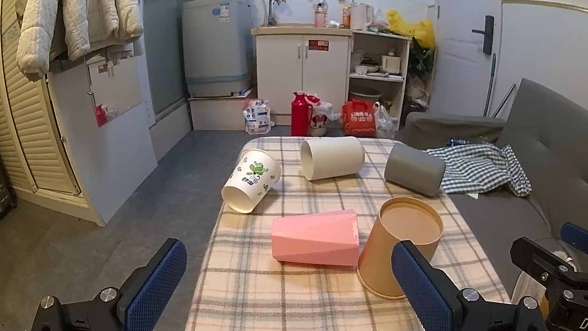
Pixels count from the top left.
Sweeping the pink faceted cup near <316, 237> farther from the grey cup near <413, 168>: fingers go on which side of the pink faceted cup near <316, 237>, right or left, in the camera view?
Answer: Right
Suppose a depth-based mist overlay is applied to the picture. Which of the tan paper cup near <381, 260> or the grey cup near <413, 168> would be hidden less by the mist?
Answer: The tan paper cup
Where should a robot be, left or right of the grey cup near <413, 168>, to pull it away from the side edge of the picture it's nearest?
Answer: Left
